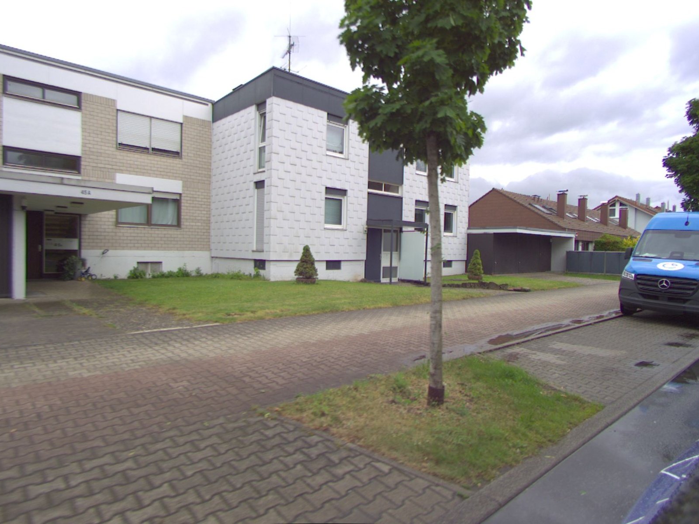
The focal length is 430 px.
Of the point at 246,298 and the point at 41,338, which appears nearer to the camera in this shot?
the point at 41,338

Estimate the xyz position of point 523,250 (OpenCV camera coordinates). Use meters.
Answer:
(9.69, -0.63, 24.85)

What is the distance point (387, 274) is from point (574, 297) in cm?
857

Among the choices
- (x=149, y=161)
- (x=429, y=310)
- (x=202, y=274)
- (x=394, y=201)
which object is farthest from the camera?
(x=394, y=201)

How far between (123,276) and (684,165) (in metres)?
19.9

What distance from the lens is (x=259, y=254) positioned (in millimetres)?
15488

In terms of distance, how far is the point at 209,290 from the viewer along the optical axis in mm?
11407

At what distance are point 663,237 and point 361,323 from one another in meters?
9.10

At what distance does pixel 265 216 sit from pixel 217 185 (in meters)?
3.91

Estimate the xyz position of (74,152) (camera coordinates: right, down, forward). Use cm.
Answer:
(-956, -366, 1457)

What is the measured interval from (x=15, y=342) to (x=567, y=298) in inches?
525

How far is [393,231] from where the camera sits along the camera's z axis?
2020 centimetres

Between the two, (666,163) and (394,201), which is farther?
(394,201)

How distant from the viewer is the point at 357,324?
777cm

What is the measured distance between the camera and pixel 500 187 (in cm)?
3675

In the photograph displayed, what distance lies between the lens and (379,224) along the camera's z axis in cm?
1883

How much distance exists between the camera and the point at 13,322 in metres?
6.75

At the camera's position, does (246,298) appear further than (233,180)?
No

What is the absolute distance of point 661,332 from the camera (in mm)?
8701

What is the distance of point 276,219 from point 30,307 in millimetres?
8057

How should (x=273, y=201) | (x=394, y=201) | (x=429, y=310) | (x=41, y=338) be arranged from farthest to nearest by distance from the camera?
(x=394, y=201) > (x=273, y=201) > (x=429, y=310) > (x=41, y=338)

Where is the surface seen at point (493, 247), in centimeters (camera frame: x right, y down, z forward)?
(732, -70, 2265)

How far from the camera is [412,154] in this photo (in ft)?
14.1
